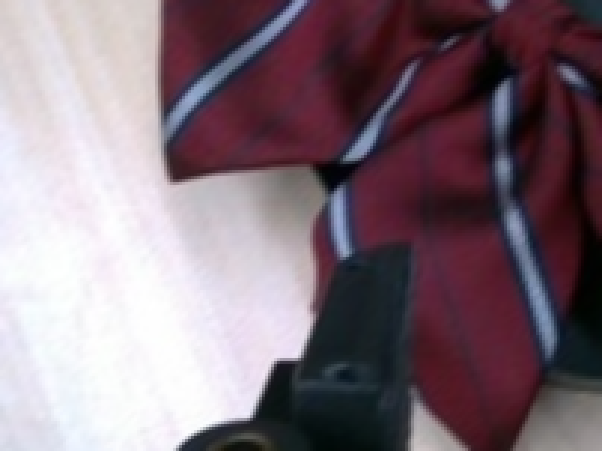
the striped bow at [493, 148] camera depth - 19 cm.
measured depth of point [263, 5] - 21 cm.
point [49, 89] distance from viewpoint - 26 cm.
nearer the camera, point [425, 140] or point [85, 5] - Point [425, 140].
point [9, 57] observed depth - 27 cm.
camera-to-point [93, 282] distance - 24 cm.
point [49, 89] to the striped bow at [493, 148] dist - 14 cm.
